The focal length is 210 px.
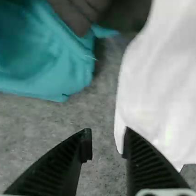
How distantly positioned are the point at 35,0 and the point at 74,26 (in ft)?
0.13

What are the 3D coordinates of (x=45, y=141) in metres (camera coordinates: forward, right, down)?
(0.190, -0.048, 0.039)

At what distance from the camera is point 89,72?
15.0 centimetres

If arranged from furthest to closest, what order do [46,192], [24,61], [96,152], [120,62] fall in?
[96,152] > [120,62] > [24,61] > [46,192]

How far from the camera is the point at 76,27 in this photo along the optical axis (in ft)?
0.38

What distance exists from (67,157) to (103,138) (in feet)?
0.29

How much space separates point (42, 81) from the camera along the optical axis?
0.484ft

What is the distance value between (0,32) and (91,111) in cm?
9.0

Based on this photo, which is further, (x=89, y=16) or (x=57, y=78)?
(x=57, y=78)

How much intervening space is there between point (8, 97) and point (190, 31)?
0.15 metres

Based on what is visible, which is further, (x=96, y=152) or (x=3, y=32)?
(x=96, y=152)

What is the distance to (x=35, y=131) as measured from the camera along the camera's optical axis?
0.615 ft

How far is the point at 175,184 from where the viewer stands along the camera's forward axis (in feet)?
0.27

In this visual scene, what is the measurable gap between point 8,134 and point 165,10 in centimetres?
16.4

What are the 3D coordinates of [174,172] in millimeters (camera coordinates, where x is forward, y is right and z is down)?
(88, 32, 31)

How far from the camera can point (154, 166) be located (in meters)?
0.09

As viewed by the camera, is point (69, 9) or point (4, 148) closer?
point (69, 9)

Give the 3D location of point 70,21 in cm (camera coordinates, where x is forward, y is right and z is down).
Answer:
(11.6, -1.5, -4.2)

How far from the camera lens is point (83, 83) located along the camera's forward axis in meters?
0.15

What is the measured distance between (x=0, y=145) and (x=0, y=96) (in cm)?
4.7

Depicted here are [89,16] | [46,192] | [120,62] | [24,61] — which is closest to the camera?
[46,192]

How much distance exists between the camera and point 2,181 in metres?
0.20

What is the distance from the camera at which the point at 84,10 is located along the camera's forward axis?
0.358 feet
